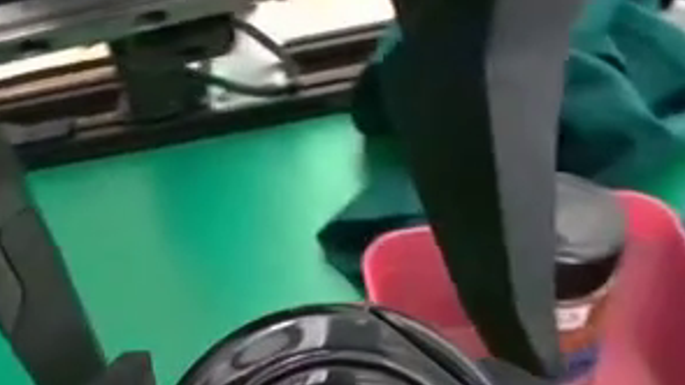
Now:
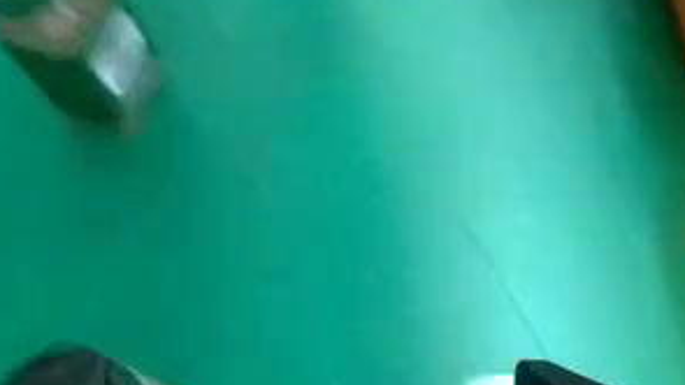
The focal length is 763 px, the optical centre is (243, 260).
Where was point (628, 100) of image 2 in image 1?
out of view
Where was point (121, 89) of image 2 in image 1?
out of view
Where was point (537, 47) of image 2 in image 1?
out of view
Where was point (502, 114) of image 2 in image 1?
out of view
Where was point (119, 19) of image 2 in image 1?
out of view
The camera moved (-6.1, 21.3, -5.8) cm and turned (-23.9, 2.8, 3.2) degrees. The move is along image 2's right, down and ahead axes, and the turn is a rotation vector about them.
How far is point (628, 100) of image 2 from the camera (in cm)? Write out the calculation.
Match in image 1: out of view, so can't triangulate
Depth ≈ 32.0 cm
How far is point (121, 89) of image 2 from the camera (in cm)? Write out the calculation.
Match in image 1: out of view, so can't triangulate
Depth ≈ 33.4 cm
